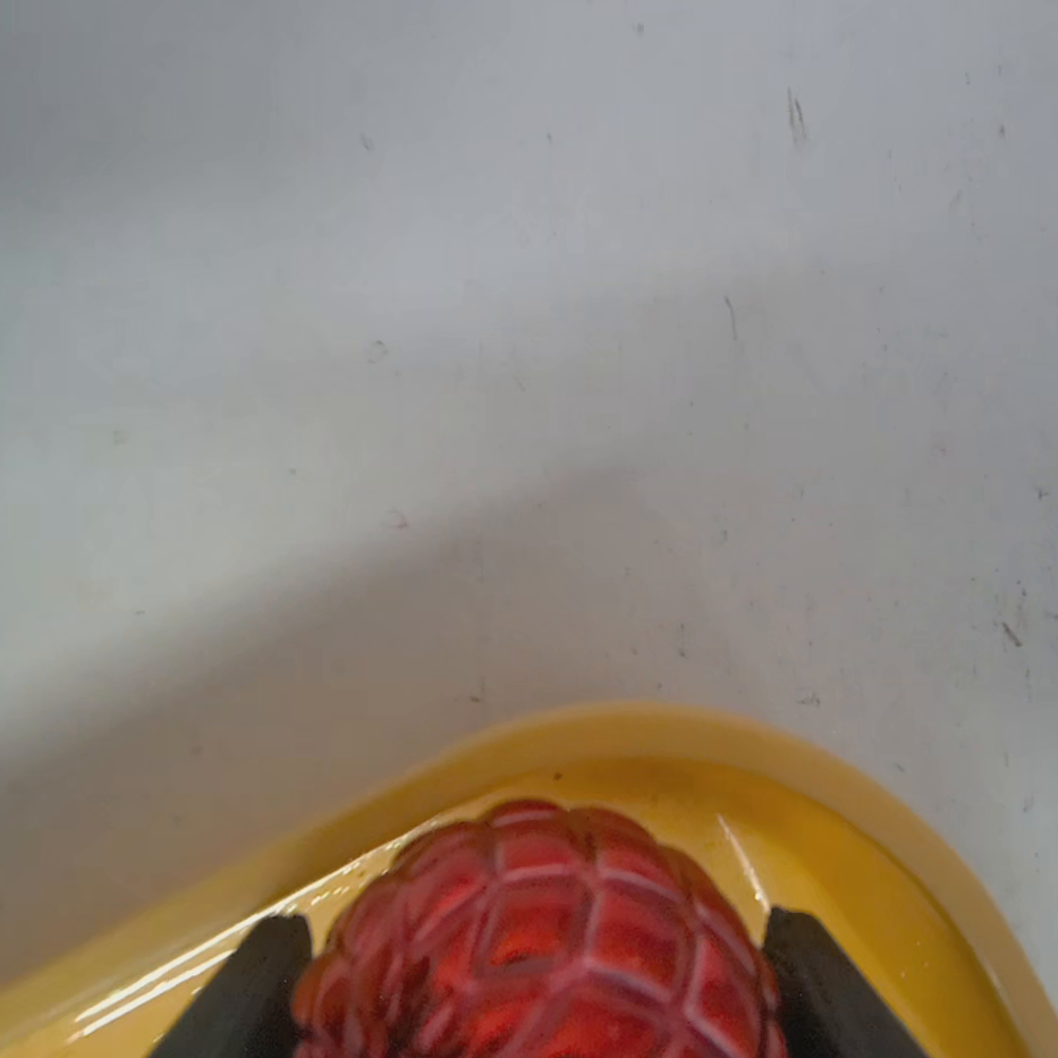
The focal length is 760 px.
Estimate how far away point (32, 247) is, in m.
0.16
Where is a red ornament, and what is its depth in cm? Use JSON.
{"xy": [534, 1007], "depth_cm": 6.7}
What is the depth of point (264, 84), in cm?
16.0
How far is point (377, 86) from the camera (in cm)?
16.0
